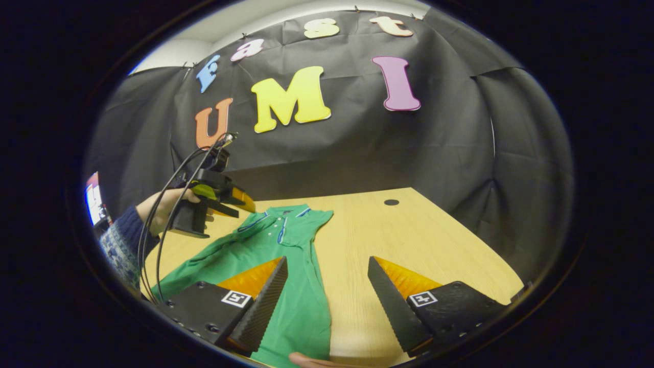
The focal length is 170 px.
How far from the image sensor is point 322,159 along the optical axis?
25.03 inches

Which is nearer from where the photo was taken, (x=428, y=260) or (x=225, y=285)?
(x=225, y=285)

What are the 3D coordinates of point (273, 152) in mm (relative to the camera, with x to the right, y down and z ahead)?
(-233, -175, 646)

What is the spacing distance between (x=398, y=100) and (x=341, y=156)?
0.347m

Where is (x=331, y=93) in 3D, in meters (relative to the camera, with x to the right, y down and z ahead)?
(0.012, -0.433, 0.554)

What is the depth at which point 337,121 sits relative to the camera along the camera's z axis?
57.9 cm

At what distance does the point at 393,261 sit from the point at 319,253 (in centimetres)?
16.0

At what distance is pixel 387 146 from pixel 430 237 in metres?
0.422

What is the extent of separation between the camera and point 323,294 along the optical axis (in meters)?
0.216

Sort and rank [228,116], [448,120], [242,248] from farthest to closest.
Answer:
[228,116] → [448,120] → [242,248]

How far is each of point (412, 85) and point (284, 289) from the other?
2.706 feet

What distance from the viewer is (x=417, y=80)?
45.0 cm

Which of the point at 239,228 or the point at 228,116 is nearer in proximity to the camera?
the point at 239,228

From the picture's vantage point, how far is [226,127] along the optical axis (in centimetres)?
65.0

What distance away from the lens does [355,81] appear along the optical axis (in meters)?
0.521

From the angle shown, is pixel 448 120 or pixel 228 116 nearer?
pixel 448 120

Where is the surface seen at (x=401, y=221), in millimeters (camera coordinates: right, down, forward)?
(204, 103, 416)

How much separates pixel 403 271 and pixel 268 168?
26.39 inches

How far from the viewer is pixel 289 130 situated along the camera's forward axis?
618 mm

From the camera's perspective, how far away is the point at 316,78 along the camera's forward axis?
0.545 m

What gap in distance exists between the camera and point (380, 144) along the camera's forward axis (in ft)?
1.937

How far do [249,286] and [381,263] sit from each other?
0.109m

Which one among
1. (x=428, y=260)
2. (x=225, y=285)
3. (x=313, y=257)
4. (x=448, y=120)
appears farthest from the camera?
(x=448, y=120)
